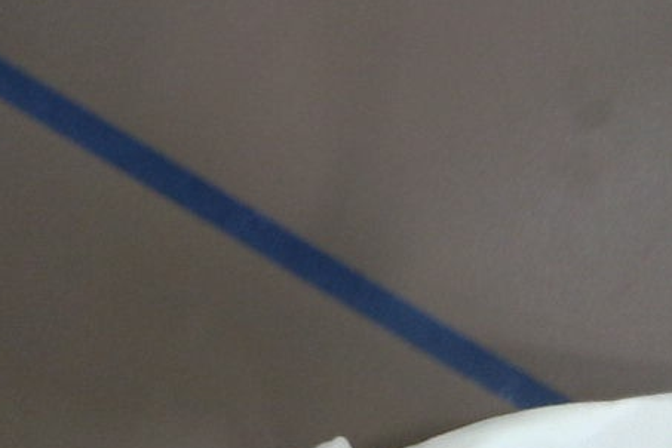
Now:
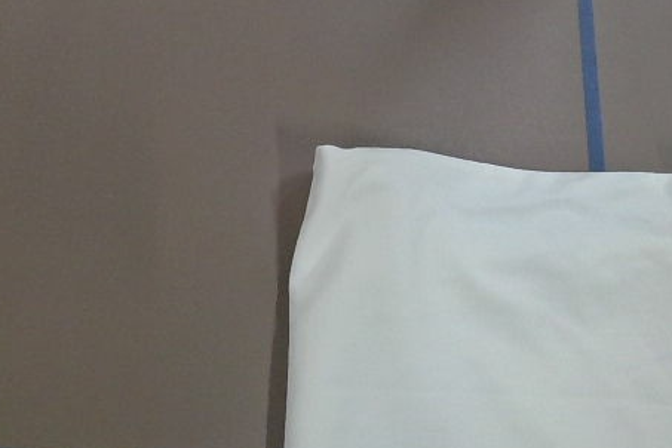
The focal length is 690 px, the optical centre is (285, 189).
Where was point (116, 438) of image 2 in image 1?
[305, 209]
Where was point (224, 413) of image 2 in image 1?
[459, 245]
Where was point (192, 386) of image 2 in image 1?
[427, 190]
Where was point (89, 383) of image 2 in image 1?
[296, 123]
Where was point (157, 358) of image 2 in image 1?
[395, 133]
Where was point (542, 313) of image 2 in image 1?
out of view
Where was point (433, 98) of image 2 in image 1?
out of view
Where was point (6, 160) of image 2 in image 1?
out of view
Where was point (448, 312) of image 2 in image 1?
out of view
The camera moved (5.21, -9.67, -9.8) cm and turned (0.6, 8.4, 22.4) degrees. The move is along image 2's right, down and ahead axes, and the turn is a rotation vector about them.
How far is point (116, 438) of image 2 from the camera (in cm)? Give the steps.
In image 1: (305, 209)
Lens distortion: small
Corrected for the turn = (305, 209) rotated by (-0.6, -8.4, -22.4) degrees = (214, 227)
Disparity in y = 227 − 438 = -211 px
Pixels from centre = 227 − 189 = 38 px
Depth = (focal length × move down − pixels from centre × move ahead) / disparity = (690 × (-9.67) − 38 × (-9.8)) / (-211) = (-6672.3 − (-372.4)) / (-211) = -6299.9 / (-211) = 29.9 cm
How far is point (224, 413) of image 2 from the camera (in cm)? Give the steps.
In image 1: (459, 245)
Lens distortion: small
Corrected for the turn = (459, 245) rotated by (-0.6, -8.4, -22.4) degrees = (366, 201)
Disparity in y = 201 − 413 = -212 px
Pixels from centre = 201 − 189 = 12 px
Depth = (focal length × move down − pixels from centre × move ahead) / disparity = (690 × (-9.67) − 12 × (-9.8)) / (-212) = (-6672.3 − (-117.6)) / (-212) = -6554.7 / (-212) = 30.9 cm
